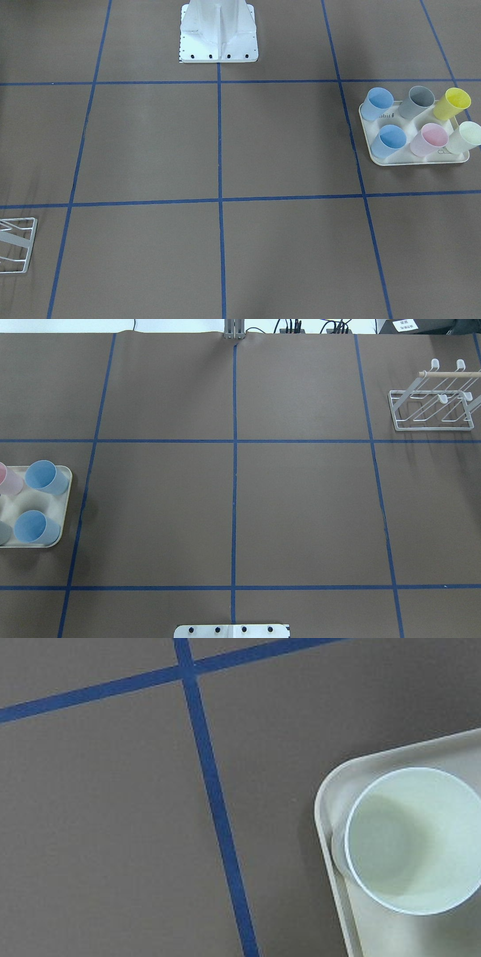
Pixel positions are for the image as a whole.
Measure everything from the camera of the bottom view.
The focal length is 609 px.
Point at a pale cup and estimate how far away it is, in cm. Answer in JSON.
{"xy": [419, 840], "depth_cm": 39.6}
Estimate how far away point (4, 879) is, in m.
0.419
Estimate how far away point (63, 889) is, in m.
0.416
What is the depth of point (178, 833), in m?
0.410
